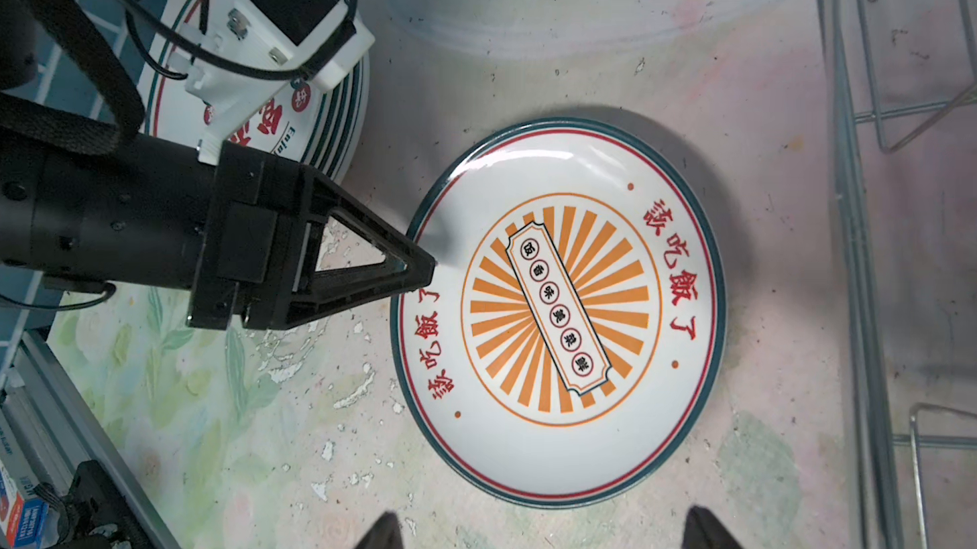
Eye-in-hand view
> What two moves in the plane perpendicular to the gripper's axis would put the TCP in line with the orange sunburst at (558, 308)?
The gripper should go 1.4 centimeters right and 3.2 centimeters down.
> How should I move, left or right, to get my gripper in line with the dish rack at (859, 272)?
Pretty sure it's right.
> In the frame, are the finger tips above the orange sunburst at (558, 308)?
No.
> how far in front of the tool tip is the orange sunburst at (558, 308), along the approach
About 14.0 centimeters.
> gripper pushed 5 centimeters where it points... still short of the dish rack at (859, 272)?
Yes.
